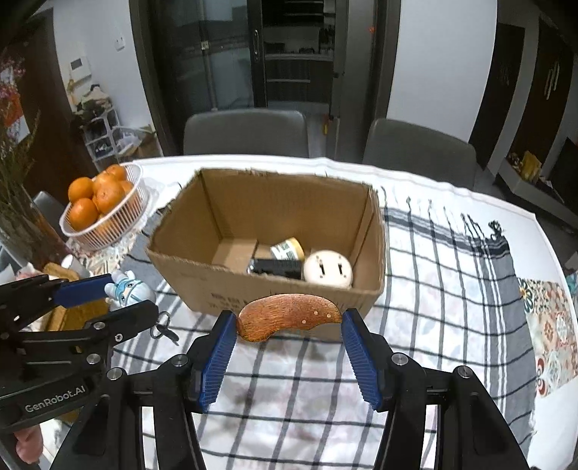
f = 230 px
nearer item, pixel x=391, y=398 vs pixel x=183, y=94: pixel x=391, y=398
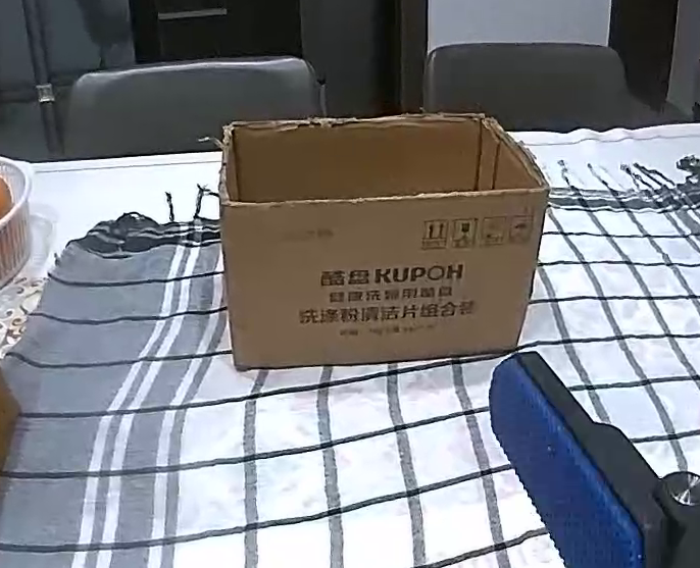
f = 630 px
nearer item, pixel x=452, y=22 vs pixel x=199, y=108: pixel x=199, y=108
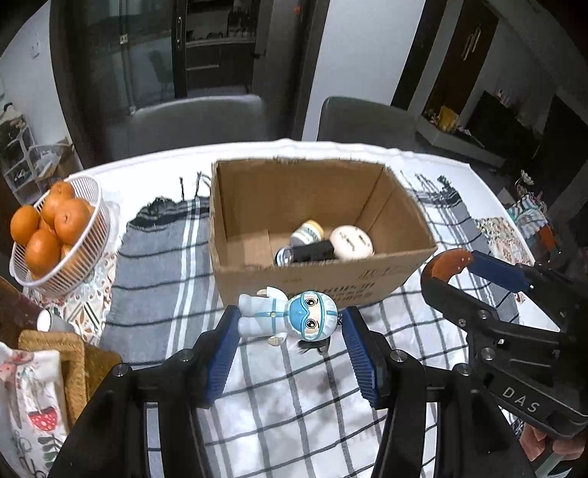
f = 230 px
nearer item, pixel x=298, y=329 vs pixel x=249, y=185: pixel x=298, y=329
